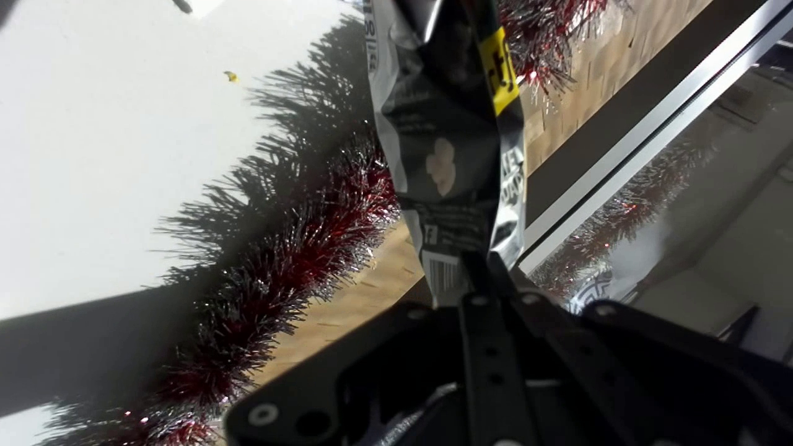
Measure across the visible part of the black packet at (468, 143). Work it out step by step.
True span ≈ 4.7 cm
Edges: (386, 155), (522, 136)
Apparent span = sqrt((522 - 386)^2 + (155 - 136)^2) = 137 px
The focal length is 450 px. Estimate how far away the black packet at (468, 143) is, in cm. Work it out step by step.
Depth = focal length * true span / apparent span = 450 * 4.7 / 137 = 15.4 cm
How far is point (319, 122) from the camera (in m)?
0.330
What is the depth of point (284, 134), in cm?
32.0
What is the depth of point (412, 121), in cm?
14.8
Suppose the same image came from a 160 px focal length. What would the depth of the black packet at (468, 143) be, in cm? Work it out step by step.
Depth = focal length * true span / apparent span = 160 * 4.7 / 137 = 5.5 cm
